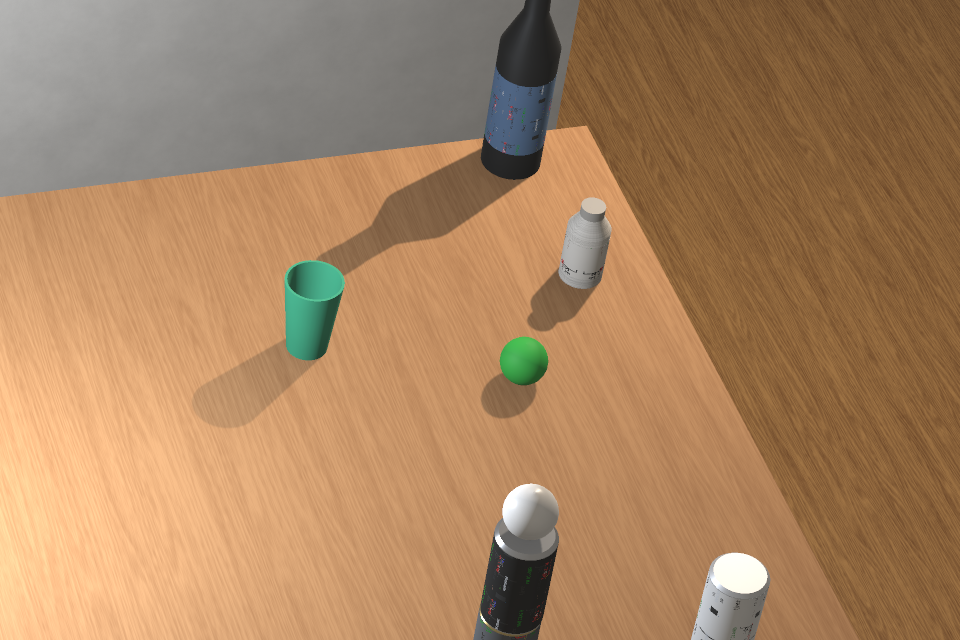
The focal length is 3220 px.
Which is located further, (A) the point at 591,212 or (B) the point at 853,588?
(B) the point at 853,588

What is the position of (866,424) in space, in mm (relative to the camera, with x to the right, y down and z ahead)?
(600, 162, 5002)

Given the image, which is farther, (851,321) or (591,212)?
(851,321)

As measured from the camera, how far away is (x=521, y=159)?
400.8 centimetres

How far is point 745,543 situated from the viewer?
3.623 meters

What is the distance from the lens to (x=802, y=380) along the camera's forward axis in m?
5.057

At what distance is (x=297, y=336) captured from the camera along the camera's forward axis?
12.209 feet

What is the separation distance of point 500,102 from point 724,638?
83.1 cm

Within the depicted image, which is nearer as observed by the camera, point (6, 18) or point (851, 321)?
point (6, 18)

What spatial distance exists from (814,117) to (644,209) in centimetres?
41.8

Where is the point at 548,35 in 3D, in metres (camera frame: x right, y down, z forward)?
(0.083, -0.344, 3.899)

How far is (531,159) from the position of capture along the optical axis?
4016mm

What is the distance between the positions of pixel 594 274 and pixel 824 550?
105.9 centimetres

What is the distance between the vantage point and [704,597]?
3.439 meters

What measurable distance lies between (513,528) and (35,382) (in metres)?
0.712

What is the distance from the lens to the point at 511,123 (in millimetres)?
3969

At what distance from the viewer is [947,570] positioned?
4.796 metres
